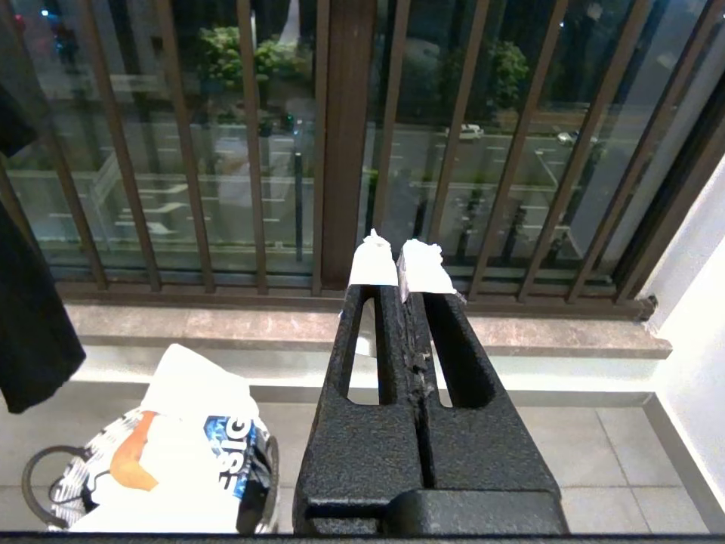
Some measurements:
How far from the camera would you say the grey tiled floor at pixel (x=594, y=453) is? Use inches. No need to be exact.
48 inches
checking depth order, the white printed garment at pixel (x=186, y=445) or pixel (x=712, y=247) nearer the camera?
the white printed garment at pixel (x=186, y=445)
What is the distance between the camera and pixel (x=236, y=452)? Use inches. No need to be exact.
33 inches
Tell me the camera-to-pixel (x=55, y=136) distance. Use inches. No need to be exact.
35 inches
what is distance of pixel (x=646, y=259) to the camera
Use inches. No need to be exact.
43 inches
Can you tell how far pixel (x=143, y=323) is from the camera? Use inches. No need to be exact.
44 inches
